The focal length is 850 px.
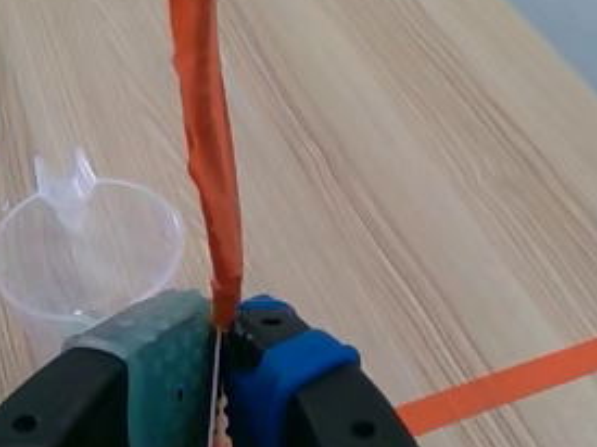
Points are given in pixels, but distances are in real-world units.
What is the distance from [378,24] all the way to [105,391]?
629 mm

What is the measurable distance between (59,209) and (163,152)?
0.535 ft

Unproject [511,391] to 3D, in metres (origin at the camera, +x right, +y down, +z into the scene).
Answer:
(0.117, 0.093, 0.460)

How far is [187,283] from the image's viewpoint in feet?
1.66

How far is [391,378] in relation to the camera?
467mm

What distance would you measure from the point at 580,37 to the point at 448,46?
0.51m

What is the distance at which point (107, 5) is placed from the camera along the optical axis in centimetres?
70.5

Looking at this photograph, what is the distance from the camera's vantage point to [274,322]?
0.380 ft

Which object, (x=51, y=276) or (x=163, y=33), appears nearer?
(x=51, y=276)

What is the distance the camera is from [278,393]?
9.9cm

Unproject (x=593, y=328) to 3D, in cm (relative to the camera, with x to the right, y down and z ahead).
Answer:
(17.2, 6.2, 49.1)

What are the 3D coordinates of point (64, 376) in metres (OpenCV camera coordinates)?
(-0.027, 0.018, 0.097)

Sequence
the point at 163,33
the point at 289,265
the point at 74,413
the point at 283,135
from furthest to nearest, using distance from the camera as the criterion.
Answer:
1. the point at 163,33
2. the point at 283,135
3. the point at 289,265
4. the point at 74,413

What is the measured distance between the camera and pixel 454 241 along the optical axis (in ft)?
1.76

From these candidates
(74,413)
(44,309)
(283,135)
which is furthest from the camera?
(283,135)

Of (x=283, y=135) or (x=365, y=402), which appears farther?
(x=283, y=135)

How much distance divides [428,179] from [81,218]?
243mm

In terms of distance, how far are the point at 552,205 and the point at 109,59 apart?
13.50 inches

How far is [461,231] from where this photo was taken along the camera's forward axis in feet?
1.78

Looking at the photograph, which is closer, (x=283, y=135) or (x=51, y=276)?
(x=51, y=276)

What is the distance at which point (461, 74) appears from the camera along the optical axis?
0.65 metres

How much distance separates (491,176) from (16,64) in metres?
0.36

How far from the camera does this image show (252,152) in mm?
590
